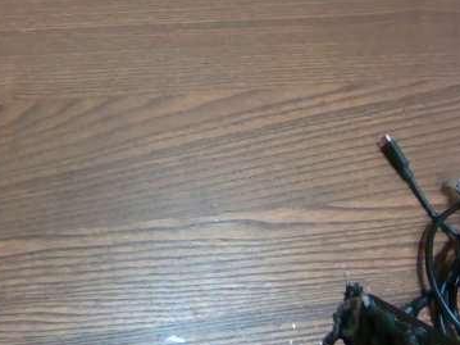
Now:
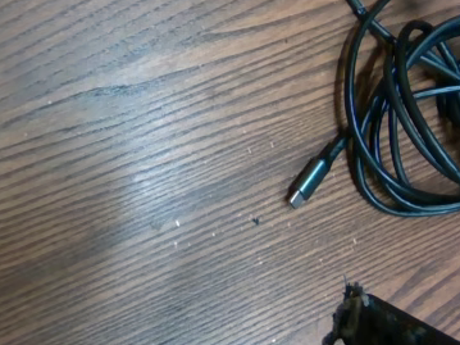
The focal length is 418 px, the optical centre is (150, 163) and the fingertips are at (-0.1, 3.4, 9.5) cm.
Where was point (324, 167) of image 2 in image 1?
[413, 311]
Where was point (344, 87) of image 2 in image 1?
[424, 262]
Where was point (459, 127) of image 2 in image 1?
out of view
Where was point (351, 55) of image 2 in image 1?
[428, 241]
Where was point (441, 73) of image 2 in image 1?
out of view
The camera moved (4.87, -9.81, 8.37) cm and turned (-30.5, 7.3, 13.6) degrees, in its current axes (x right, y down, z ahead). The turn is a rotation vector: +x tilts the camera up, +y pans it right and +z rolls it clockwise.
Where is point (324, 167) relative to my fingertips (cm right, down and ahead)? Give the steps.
Match in image 1: (413, 311)
Lens distortion: small
With the camera's turn undone = (413, 311) rotated by (30.5, -7.3, -13.6) degrees = (342, 26)
Shift in y = 26 - 167 = -141 px
Pixels from centre = 26 - 163 = -137 px
Depth = (focal length · move down - pixels from centre · move ahead) / shift = (418 · (-9.81) - (-137) · 8.37) / (-141) = (-4100.58 - (-1146.69)) / (-141) = -2953.89 / (-141) = 20.9 cm
Right of the camera = (x - centre x) · depth / focal length = (324 - 150) · 20.9 / 418 = 8.7 cm
Down from the camera = (y - centre y) · depth / focal length = (167 - 163) · 20.9 / 418 = 0.2 cm
Offset = (right, down, depth) - fingertips = (8.7, 0.2, 20.9) - (-0.1, 3.4, 9.5) = (8.8, -3.2, 11.4) cm
Between the fingers? no
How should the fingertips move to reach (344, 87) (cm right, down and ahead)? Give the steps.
Match in image 1: (424, 262)
Lens distortion: small
With the camera's turn undone = (424, 262) rotated by (30.5, -7.3, -13.6) degrees = (354, -25)
Shift in y = -25 - 87 = -112 px
Pixels from centre = -25 - 163 = -188 px
Depth = (focal length · move down - pixels from centre · move ahead) / shift = (418 · (-9.81) - (-188) · 8.37) / (-112) = (-4100.58 - (-1573.56)) / (-112) = -2527.02 / (-112) = 22.6 cm
Right of the camera = (x - centre x) · depth / focal length = (344 - 150) · 22.6 / 418 = 10.5 cm
Down from the camera = (y - centre y) · depth / focal length = (87 - 163) · 22.6 / 418 = -4.1 cm
Offset = (right, down, depth) - fingertips = (10.5, -4.1, 22.6) - (-0.1, 3.4, 9.5) = (10.6, -7.5, 13.1) cm
Between the fingers? no
